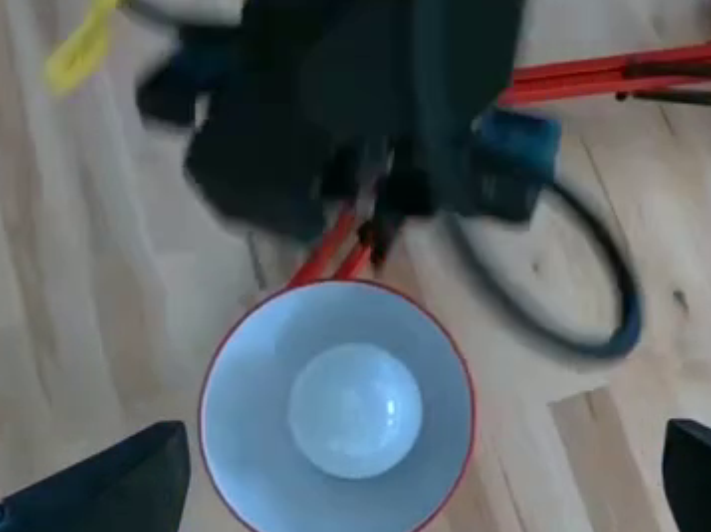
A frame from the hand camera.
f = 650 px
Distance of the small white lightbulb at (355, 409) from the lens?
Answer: The small white lightbulb at (355, 409) sits about 287 millimeters away.
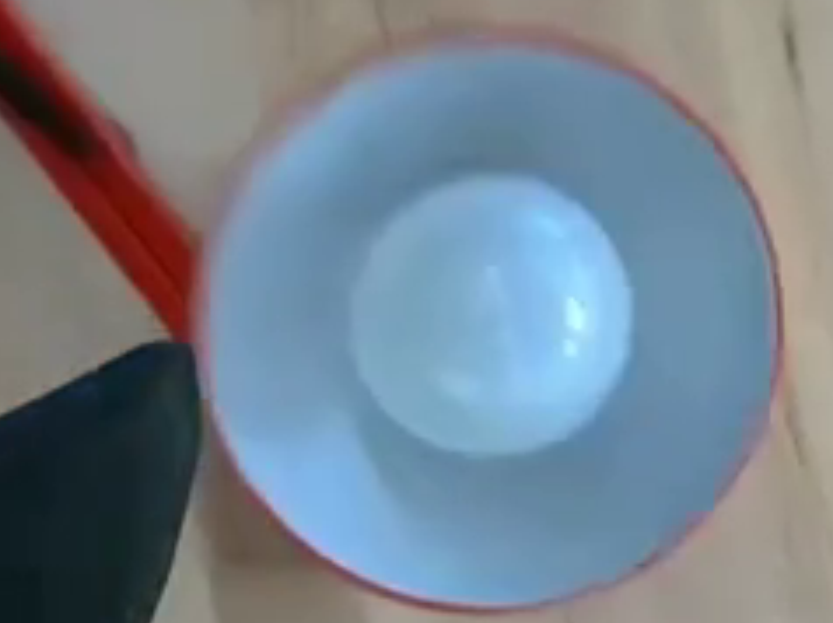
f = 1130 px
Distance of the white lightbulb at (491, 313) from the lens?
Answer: The white lightbulb at (491, 313) sits about 228 millimeters away.
